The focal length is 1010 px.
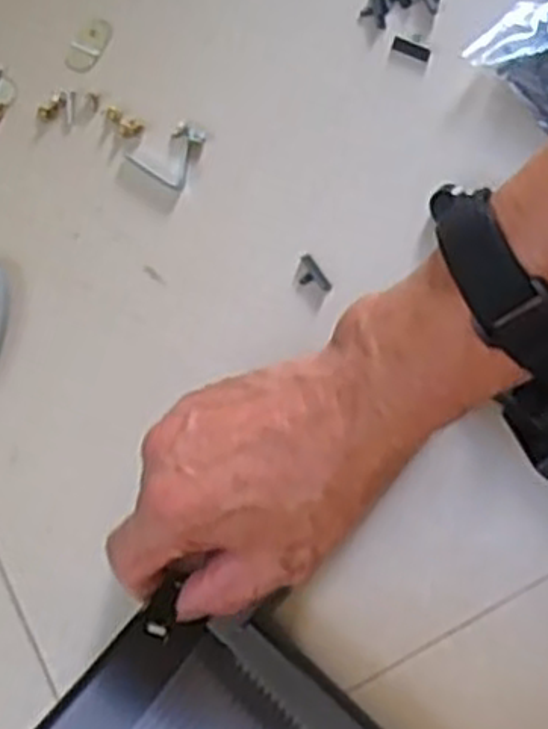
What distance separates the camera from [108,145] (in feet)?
1.59

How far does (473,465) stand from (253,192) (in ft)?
0.53

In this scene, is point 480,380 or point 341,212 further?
point 341,212

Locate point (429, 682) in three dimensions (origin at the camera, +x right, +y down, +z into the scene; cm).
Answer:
(6.5, 13.2, 45.0)

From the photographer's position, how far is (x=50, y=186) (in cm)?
48.3

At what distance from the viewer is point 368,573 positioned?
0.46 metres

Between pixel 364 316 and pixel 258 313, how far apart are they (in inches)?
4.23

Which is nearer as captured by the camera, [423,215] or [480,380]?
[480,380]

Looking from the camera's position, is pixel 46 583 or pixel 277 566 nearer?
pixel 277 566

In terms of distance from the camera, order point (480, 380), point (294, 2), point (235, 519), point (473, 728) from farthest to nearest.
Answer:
point (294, 2) → point (473, 728) → point (235, 519) → point (480, 380)

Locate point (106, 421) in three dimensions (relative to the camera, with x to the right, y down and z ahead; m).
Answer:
(-0.076, 0.025, 0.467)

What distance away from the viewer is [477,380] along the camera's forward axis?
13.57 inches

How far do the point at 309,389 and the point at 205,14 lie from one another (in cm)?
23.0

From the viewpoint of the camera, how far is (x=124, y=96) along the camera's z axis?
49.0 cm

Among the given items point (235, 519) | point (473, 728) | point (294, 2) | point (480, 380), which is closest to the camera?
point (480, 380)

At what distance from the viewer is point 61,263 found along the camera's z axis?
47.8cm

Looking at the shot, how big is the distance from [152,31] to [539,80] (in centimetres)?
19.6

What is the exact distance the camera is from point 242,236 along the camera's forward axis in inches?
18.85

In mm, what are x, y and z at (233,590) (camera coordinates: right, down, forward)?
(-16, 86, 408)

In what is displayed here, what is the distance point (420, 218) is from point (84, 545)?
0.21 metres

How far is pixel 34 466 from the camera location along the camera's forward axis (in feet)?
1.53

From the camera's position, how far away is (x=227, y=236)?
47.9 cm

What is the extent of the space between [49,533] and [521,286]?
0.809 feet
